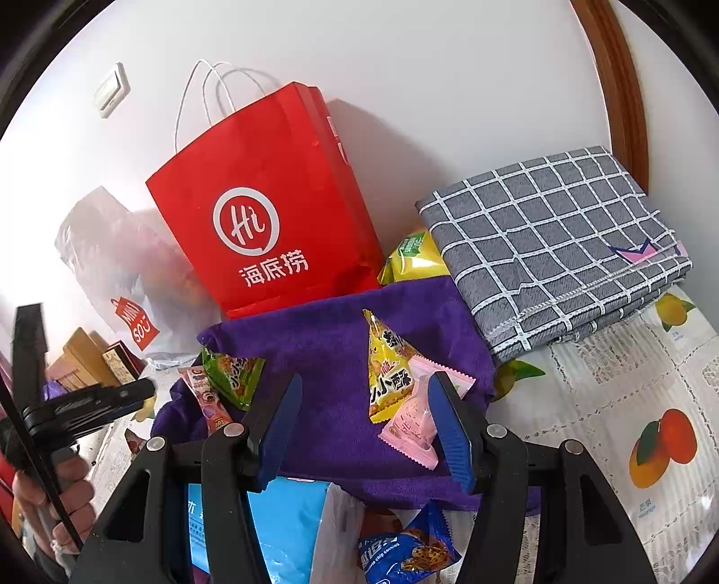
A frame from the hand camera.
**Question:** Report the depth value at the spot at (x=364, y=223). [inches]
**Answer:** 13.0 in

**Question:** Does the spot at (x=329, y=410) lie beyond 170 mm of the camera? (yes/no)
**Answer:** yes

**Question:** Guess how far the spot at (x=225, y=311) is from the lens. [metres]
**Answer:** 0.368 m

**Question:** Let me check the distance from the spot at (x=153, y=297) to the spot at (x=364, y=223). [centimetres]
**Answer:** 31.1 cm

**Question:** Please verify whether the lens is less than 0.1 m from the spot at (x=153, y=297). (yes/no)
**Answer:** no

